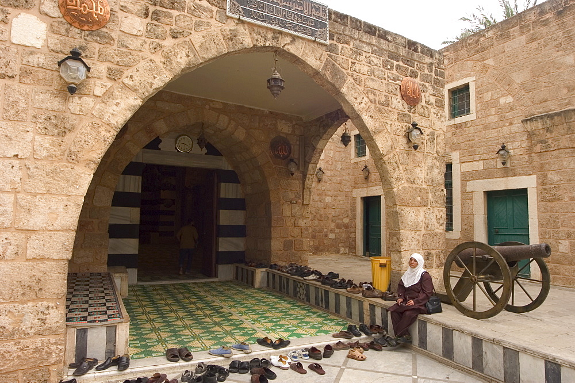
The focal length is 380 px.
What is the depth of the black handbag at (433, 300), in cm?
406.2
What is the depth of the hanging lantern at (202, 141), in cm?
710.9
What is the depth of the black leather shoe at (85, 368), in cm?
310.7
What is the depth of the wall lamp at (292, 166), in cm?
757.0
